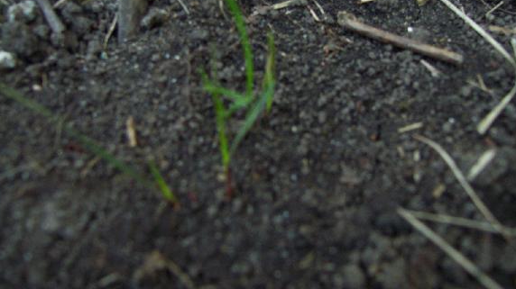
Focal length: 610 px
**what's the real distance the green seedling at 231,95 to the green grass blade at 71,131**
It comes to 42 millimetres.

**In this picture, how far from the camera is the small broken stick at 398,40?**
The small broken stick at 398,40 sits about 183 millimetres away.

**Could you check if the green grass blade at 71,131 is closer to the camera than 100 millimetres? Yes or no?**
No.

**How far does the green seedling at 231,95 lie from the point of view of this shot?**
150 millimetres, roughly.

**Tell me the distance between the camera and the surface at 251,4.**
190 millimetres.

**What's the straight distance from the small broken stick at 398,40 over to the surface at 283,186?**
Close to 60 millimetres.

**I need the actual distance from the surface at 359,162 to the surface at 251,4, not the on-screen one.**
62 millimetres or so.

